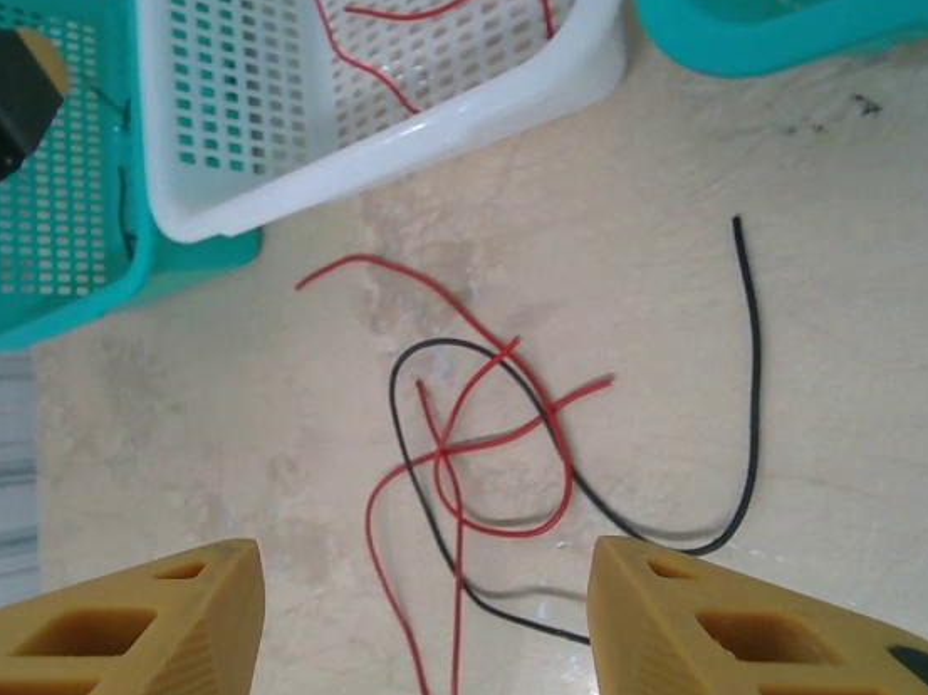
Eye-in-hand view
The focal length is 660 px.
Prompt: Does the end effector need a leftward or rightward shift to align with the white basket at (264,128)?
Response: left

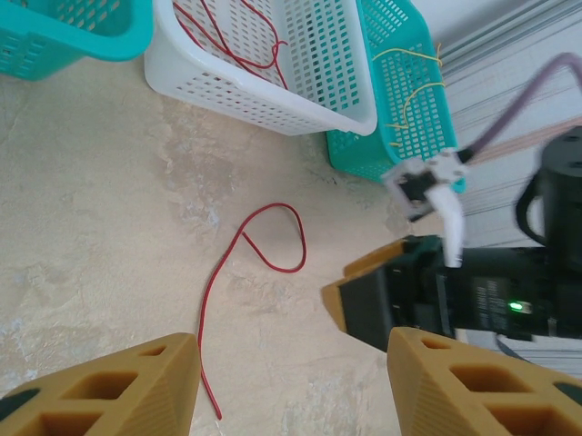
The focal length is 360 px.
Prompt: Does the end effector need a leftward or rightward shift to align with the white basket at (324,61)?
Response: right

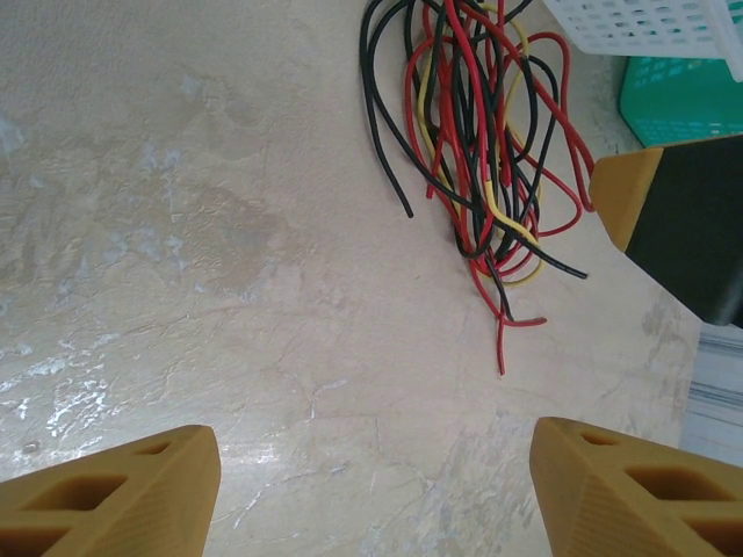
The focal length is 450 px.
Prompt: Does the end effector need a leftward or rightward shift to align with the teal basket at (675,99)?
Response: right

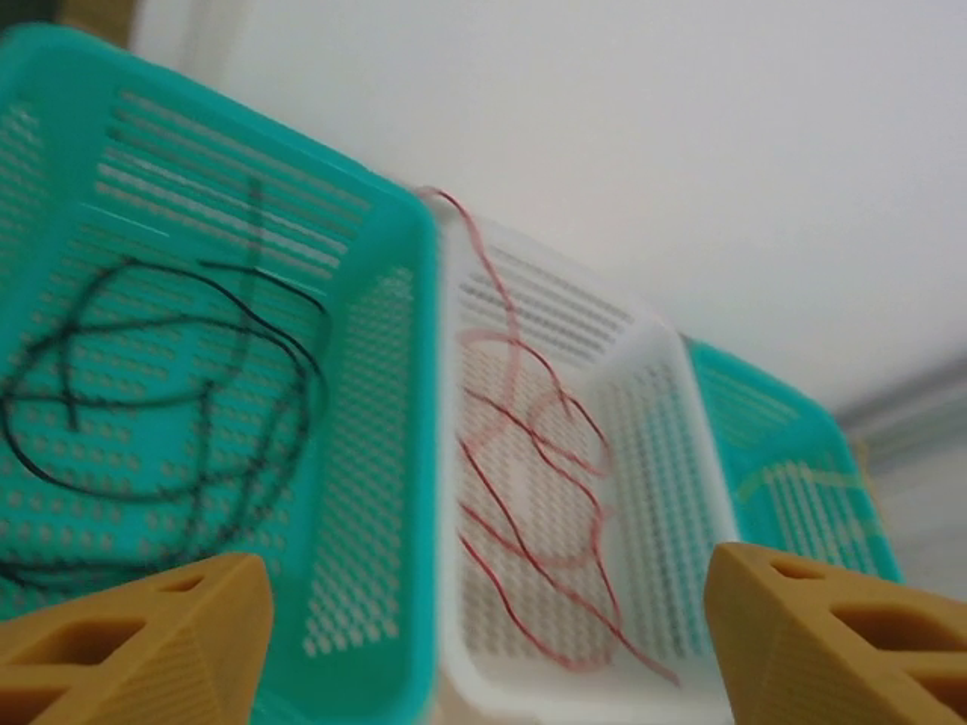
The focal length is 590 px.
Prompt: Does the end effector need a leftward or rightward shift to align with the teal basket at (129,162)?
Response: left

